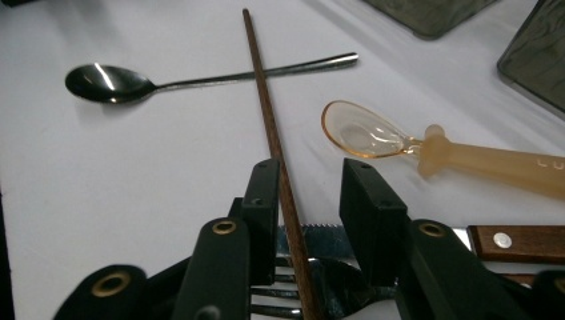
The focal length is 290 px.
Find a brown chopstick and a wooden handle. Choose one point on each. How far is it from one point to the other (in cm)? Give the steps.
Brown chopstick: pixel (263, 87), depth ≈ 17.8 cm
Wooden handle: pixel (513, 243), depth ≈ 11.0 cm
Offset in the image plane ≈ 12.6 cm
Depth offset = 17.8 − 11.0 = 6.8 cm
Distance = √(offset in the image plane² + depth offset²) = √(12.6² + 6.8²) = 14.3 cm
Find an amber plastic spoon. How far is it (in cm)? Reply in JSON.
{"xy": [373, 134], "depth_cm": 15.1}
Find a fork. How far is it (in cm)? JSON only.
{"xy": [332, 287], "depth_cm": 11.6}
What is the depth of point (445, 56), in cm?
17.2
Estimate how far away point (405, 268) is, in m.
0.067
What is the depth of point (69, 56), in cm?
23.0
